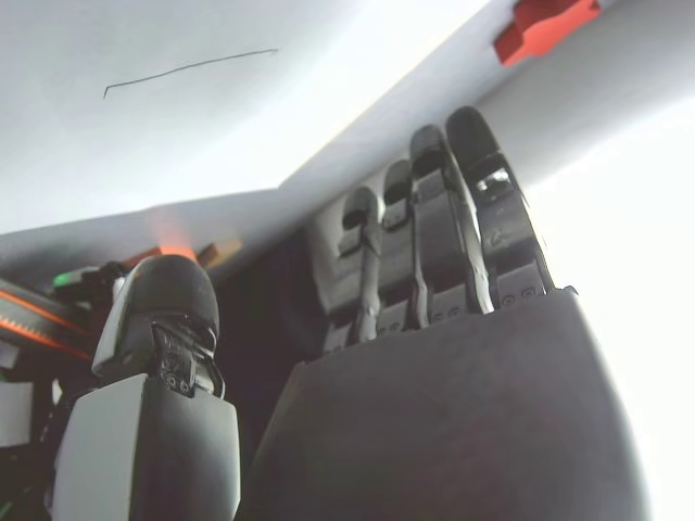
Prompt: The spot at pixel (10, 35) is how far from the camera? Reply in plain English.
Response: Maybe 8.5 cm.

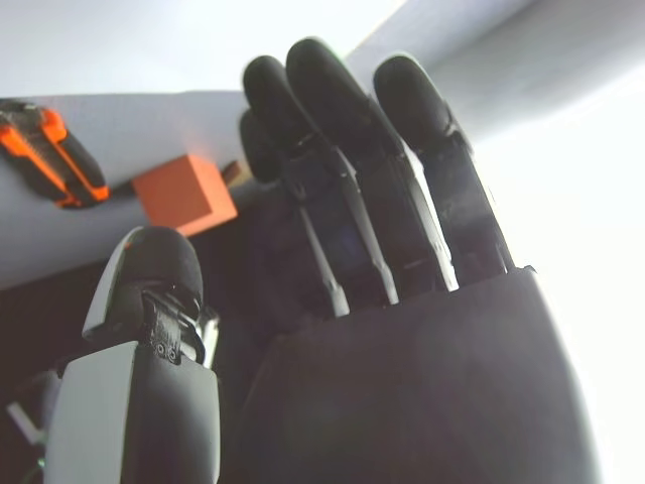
Prompt: The spot at pixel (176, 178) is how far from the camera? Reply in plain English.
Response: Maybe 31.8 cm.

